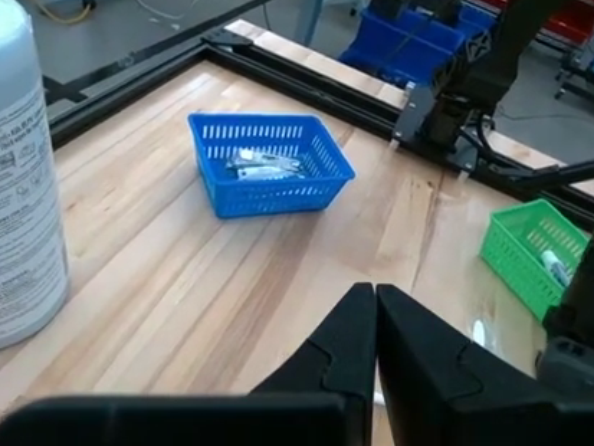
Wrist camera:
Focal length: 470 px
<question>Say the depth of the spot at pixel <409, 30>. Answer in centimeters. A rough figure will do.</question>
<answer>I'd say 238 centimeters.</answer>
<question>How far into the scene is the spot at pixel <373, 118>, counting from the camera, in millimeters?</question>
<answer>Somewhere near 676 millimeters.</answer>
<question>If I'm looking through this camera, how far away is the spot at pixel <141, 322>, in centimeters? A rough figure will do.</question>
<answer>Looks like 37 centimeters.</answer>
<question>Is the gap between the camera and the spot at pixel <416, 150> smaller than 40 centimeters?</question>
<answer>no</answer>
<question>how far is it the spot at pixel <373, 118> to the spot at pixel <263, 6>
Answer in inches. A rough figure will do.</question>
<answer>Around 112 inches.</answer>
